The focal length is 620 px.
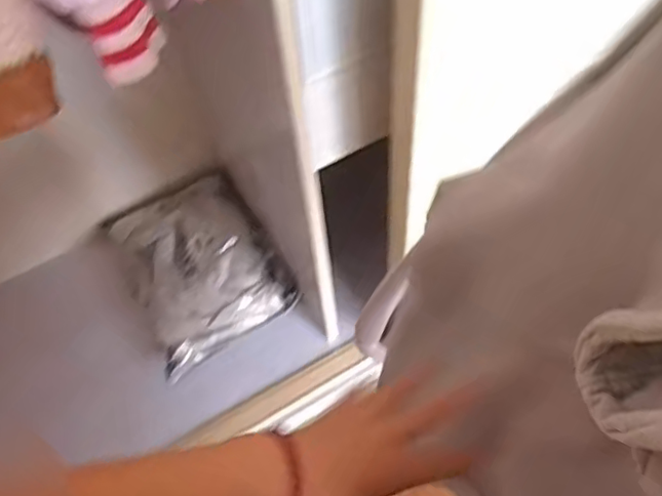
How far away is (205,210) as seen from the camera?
53.11 inches

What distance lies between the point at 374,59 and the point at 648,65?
0.453 m

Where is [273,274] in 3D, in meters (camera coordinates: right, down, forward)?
(-0.117, 0.053, 1.277)

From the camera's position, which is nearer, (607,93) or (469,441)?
(607,93)

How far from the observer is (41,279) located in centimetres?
145.4

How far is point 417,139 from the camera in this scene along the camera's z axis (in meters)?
0.700

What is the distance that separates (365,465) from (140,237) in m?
1.055

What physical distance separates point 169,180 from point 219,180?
0.113 metres

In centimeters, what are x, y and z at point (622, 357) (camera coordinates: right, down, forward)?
(15.8, 5.9, 33.0)

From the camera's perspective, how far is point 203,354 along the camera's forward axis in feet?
4.051

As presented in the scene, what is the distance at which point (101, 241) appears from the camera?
1484mm

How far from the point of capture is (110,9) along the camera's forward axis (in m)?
0.443

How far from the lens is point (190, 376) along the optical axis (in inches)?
48.41

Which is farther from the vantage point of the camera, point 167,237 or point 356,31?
point 167,237

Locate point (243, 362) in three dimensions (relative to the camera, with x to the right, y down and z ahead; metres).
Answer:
(-0.175, 0.230, 1.261)

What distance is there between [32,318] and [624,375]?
1447mm

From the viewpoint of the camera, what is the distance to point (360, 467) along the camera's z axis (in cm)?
40.6

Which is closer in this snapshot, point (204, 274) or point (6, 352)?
point (204, 274)

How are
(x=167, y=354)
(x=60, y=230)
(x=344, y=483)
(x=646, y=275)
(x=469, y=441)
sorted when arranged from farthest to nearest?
(x=60, y=230) → (x=167, y=354) → (x=469, y=441) → (x=344, y=483) → (x=646, y=275)

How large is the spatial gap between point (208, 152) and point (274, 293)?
0.368 metres

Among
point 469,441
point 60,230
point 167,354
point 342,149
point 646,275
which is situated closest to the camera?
point 646,275

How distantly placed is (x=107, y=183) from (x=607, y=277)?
3.832ft

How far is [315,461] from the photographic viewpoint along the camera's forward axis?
1.298 feet
